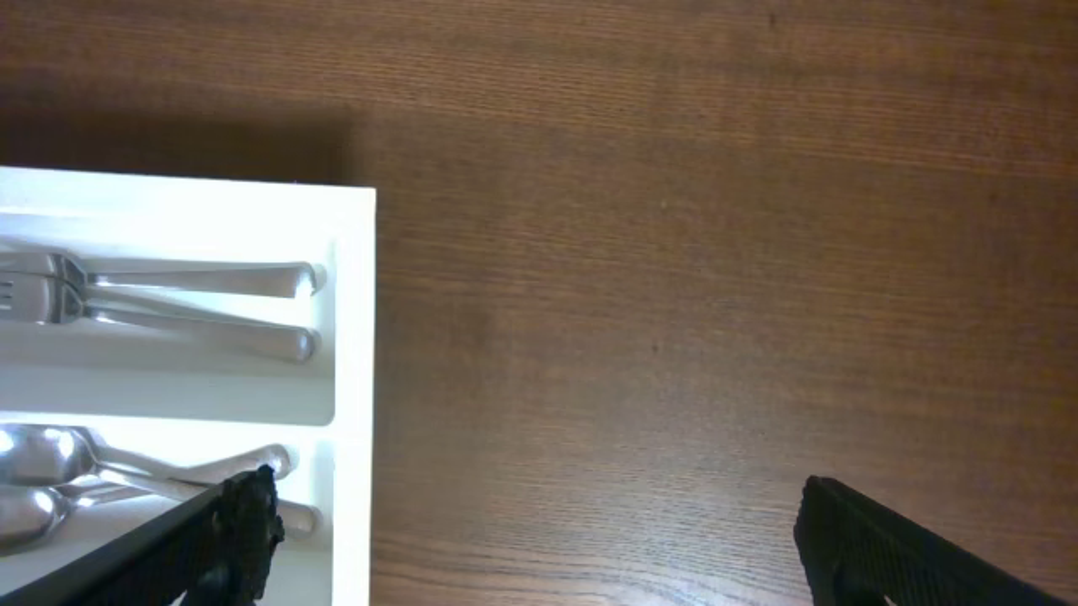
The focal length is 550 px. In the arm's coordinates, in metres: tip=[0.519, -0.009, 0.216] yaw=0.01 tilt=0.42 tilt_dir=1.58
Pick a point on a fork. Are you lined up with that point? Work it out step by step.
Fork: at (39, 300)
Spot straight below the gripper: (536, 360)
Gap right in the picture ~ -0.272 m
Gap up in the picture ~ 0.033 m
Picture right, in the arm's axes = (cos(yaw), sin(yaw)) = (cos(0.01), sin(0.01)) = (1.000, 0.010)
Picture up, in the arm's axes = (-sin(yaw), cos(yaw)) = (-0.010, 1.000)
Move = gap right * picture right + gap up * picture up = -0.272 * (1.000, 0.010) + 0.033 * (-0.010, 1.000) = (-0.272, 0.030) m
Target = tip + move = (0.519, -0.009) + (-0.272, 0.030) = (0.247, 0.021) m
Length of the move = sqrt((-0.272)**2 + 0.030**2) = 0.274 m
Lined up (within 0.02 m)? 0.274 >= 0.02, so no
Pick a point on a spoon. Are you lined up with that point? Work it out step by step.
Spoon: at (36, 507)
Spot straight below the gripper: (536, 360)
Gap right in the picture ~ -0.278 m
Gap up in the picture ~ -0.083 m
Picture right, in the arm's axes = (cos(yaw), sin(yaw)) = (cos(0.01), sin(0.01)) = (1.000, 0.010)
Picture up, in the arm's axes = (-sin(yaw), cos(yaw)) = (-0.010, 1.000)
Move = gap right * picture right + gap up * picture up = -0.278 * (1.000, 0.010) + (-0.083) * (-0.010, 1.000) = (-0.277, -0.086) m
Target = tip + move = (0.519, -0.009) + (-0.277, -0.086) = (0.242, -0.095) m
Length of the move = sqrt((-0.277)**2 + (-0.086)**2) = 0.290 m
Lined up (within 0.02 m)? 0.290 >= 0.02, so no
